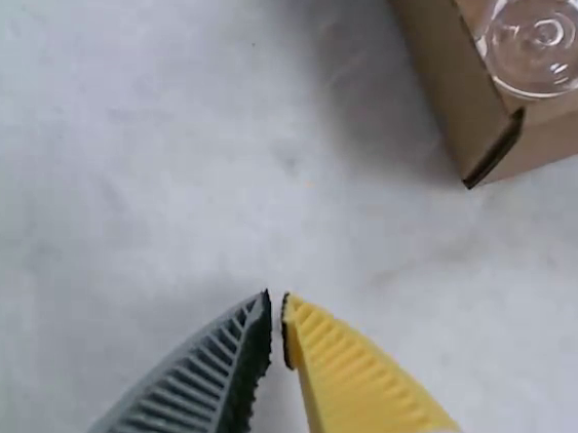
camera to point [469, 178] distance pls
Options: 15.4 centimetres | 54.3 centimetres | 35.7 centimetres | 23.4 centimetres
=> 15.4 centimetres
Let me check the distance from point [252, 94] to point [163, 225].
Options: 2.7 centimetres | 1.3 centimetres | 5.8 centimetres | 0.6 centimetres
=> 5.8 centimetres
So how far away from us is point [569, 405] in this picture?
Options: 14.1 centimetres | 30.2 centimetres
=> 14.1 centimetres
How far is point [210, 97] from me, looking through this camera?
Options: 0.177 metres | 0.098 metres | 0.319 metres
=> 0.177 metres
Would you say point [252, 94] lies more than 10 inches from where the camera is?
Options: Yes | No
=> No
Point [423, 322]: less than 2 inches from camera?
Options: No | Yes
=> No
